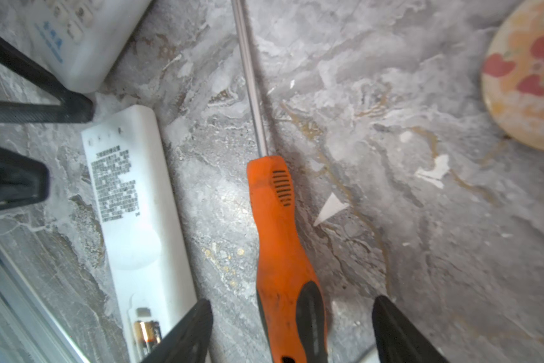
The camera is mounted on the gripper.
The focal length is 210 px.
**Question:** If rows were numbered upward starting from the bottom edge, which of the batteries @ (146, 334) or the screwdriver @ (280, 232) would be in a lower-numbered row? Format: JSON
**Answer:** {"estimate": "the batteries"}

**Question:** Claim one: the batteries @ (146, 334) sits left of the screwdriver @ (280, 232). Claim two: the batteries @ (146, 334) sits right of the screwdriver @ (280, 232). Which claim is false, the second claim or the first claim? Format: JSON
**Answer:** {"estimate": "the second claim"}

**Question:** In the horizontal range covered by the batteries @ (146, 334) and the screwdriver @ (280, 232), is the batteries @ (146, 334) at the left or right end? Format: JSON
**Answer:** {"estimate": "left"}

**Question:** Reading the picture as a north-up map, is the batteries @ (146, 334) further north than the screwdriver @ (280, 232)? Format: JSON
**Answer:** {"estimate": "no"}

